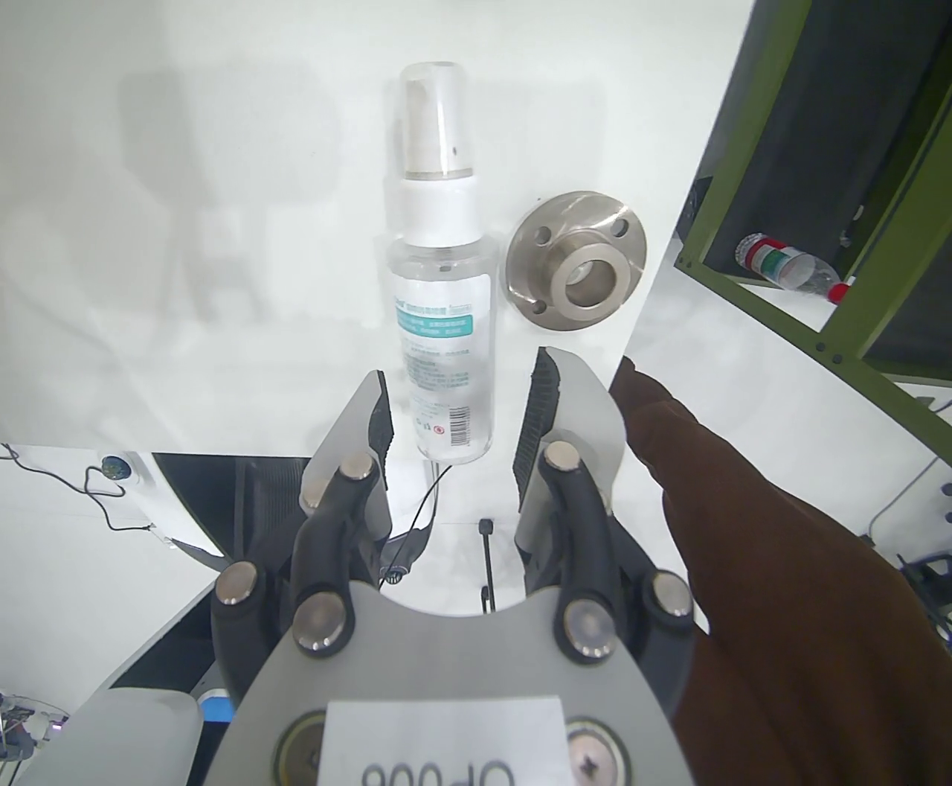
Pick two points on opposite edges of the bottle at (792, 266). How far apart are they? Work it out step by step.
Actual span ≈ 6.4 cm
Opposite edges: (783, 288), (800, 250)
Span in pixels = sqrt((800 - 783)^2 + (288 - 250)^2) = 42 px
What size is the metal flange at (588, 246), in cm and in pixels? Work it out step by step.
Actual span ≈ 5.6 cm
Opposite edges: (522, 312), (627, 208)
Span in pixels = sqrt((627 - 522)^2 + (312 - 208)^2) = 148 px
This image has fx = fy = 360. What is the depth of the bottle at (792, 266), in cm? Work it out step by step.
Distance from the camera = focal length * actual span / span in pixels = 360 * 6.4 / 42 = 54.9 cm
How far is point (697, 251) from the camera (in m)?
0.62
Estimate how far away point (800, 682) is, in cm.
26.5
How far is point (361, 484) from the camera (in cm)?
8.4
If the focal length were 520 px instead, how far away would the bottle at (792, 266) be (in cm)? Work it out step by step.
Distance from the camera = focal length * actual span / span in pixels = 520 * 6.4 / 42 = 79.2 cm
